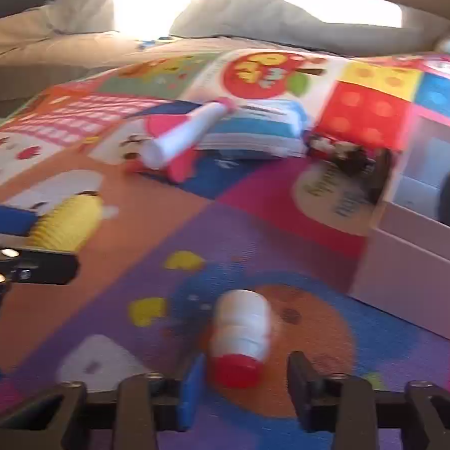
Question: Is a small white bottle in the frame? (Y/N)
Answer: Y

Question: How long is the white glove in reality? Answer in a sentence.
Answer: There isn't a white glove in this view.

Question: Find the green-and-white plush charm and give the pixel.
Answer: No green-and-white plush charm in view, so I can't say.

